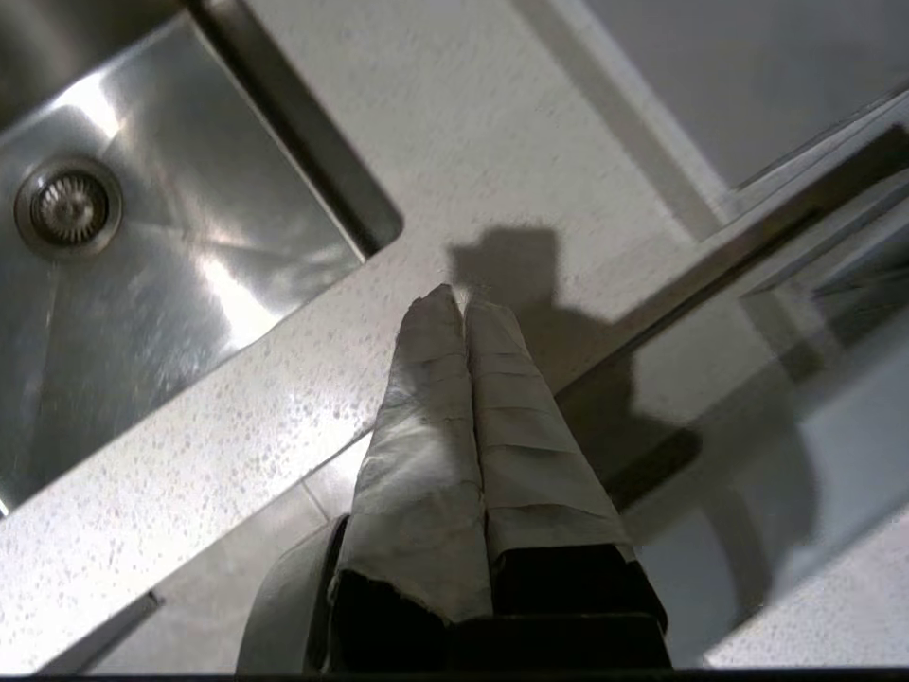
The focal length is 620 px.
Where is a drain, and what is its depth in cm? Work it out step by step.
Location: (69, 195)
Edge pixels: (14, 212), (121, 202)
Size in pixels = sqrt((121 - 14)^2 + (212 - 202)^2) = 107 px
True size ≈ 11.6 cm
Distance = focal length * true size / size in pixels = 620 * 11.6 / 107 = 67.2 cm
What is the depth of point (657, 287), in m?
0.432
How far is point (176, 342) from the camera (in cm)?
62.8
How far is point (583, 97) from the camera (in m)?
0.443
